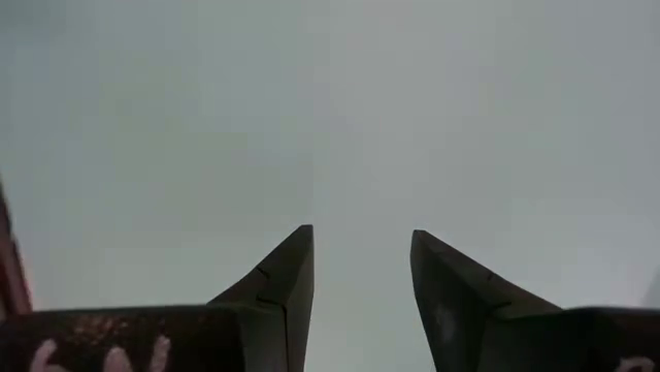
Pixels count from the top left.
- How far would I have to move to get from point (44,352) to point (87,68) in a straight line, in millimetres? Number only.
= 187
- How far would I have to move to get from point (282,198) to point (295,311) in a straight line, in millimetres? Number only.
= 148
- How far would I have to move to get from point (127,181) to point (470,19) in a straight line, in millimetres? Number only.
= 230
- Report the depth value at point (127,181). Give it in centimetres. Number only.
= 19.3
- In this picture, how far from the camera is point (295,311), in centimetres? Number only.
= 7.3
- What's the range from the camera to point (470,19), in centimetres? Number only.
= 20.5
